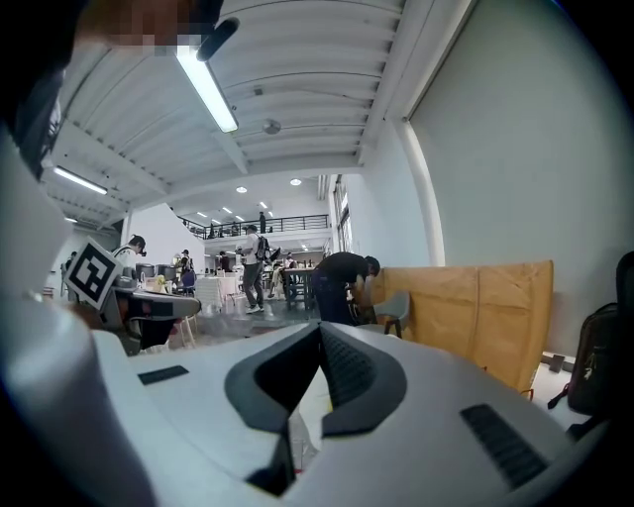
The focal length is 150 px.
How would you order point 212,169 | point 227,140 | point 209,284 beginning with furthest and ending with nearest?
point 209,284 → point 212,169 → point 227,140

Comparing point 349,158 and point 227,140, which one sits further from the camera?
point 349,158

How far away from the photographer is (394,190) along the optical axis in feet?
4.82

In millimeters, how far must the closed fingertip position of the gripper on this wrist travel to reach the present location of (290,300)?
2852

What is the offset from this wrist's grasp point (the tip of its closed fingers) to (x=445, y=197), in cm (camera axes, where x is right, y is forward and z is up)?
(104.7, 86.2, 47.2)

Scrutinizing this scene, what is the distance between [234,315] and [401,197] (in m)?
3.05

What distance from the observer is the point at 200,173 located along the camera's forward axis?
2.17 m

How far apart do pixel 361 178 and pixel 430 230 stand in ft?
5.91

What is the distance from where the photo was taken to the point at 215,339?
1899 millimetres

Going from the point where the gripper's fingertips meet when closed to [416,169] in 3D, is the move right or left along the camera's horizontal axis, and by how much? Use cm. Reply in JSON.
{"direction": "right", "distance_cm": 90.7}

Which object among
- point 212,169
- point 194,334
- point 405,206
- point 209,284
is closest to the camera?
point 405,206

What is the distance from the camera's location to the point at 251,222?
5.15 m

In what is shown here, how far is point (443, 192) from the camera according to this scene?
0.98 meters

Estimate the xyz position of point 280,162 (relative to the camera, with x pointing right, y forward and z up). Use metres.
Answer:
(-0.615, 2.226, 1.415)

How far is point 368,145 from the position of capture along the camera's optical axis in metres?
1.78

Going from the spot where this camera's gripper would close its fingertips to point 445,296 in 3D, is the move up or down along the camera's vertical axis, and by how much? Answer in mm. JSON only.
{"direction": "down", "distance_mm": 278}

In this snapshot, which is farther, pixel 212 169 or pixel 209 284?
pixel 209 284

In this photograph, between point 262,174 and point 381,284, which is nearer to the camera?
point 381,284

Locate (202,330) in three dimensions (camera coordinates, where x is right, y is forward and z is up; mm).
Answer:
(-2015, 2026, -1425)

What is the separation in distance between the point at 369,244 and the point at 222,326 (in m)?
2.81

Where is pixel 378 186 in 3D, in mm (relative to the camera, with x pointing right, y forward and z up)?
(808, 1825, 827)

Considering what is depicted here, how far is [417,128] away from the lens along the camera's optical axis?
1.08 metres

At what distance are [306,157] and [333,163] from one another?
453mm

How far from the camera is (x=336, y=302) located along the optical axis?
1.39m

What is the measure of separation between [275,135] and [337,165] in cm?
105.7

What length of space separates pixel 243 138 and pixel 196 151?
2.582 feet

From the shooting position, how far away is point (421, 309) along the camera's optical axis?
1.06m
